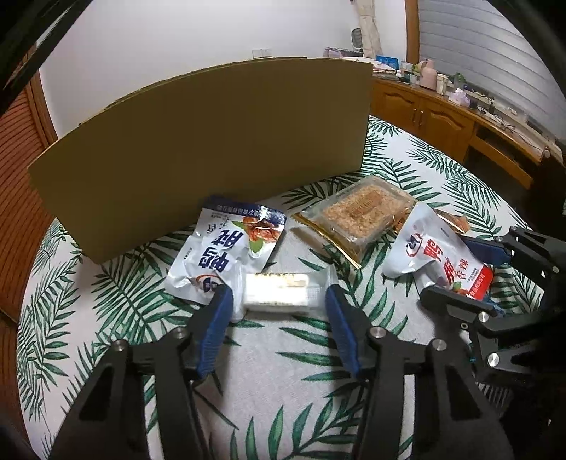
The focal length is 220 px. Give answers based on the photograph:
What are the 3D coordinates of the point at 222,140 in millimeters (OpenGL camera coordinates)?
(-42, 69, -144)

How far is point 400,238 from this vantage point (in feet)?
0.47

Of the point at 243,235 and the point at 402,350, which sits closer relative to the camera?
the point at 402,350

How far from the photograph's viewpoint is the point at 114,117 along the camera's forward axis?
9.4cm

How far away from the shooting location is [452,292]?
0.323 feet

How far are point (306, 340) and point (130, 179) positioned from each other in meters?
0.16

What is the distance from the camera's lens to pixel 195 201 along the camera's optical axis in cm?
17.2

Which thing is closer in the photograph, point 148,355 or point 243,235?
point 148,355

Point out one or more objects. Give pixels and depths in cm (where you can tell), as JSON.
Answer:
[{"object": "small clear-wrapped white bar", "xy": [278, 288]}, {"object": "large cardboard box", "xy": [198, 149], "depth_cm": 14.1}, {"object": "white-and-blue snack pouch", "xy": [226, 248], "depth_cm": 14.2}]

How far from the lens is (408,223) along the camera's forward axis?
0.464 ft

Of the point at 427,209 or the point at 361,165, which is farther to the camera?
the point at 361,165

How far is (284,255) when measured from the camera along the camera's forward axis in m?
0.16

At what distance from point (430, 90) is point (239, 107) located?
66.76 inches

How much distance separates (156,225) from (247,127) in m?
0.11

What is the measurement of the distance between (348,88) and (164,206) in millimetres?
187

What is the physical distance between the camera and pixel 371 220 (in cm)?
14.9

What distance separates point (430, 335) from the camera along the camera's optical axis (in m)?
0.10

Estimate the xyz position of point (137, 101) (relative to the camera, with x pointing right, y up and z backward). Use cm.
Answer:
(-8.9, 8.4, -9.5)
